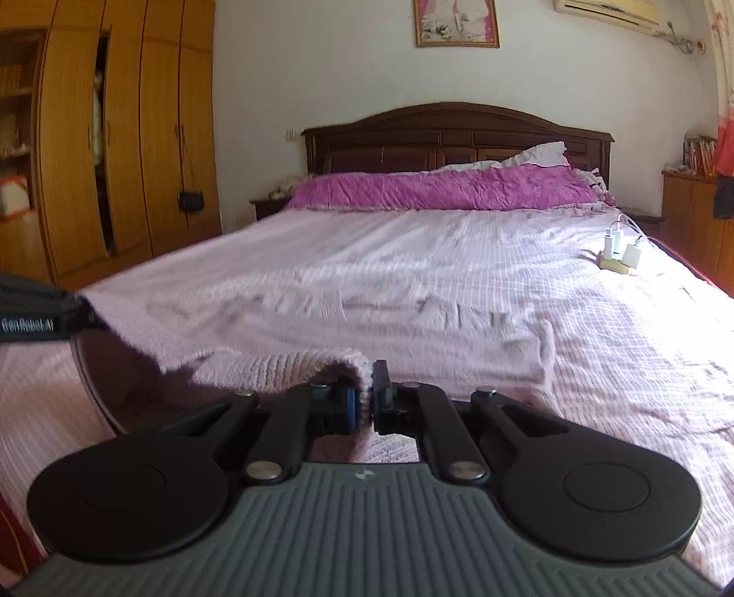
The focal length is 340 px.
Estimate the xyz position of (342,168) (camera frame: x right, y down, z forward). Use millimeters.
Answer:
(-172, -821, 2255)

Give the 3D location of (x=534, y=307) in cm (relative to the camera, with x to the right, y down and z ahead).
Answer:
(26.6, 3.0, 50.1)

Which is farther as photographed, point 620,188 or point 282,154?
point 282,154

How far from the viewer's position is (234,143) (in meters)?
2.552

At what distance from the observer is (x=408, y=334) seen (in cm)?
42.7

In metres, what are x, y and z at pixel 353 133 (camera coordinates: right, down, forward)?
(-0.094, -1.075, 2.212)

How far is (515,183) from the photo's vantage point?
1611 millimetres

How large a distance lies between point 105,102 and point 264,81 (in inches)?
50.32

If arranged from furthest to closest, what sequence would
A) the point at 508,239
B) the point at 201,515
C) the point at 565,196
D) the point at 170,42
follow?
1. the point at 170,42
2. the point at 565,196
3. the point at 508,239
4. the point at 201,515

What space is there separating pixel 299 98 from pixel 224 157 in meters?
0.857

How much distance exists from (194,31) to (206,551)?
3269 millimetres

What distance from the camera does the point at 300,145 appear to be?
7.885 feet

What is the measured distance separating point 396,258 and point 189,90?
8.356ft

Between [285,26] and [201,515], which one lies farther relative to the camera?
[285,26]

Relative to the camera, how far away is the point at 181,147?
224.0cm

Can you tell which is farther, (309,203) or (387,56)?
(387,56)

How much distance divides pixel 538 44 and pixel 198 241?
298.8 cm

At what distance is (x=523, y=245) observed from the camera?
90.7cm

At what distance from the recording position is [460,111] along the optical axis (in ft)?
6.475

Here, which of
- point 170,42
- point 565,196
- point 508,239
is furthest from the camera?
point 170,42

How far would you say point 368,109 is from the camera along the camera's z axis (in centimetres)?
217.6

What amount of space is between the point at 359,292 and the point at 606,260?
26.16 inches

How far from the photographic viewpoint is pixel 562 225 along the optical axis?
1.180 metres
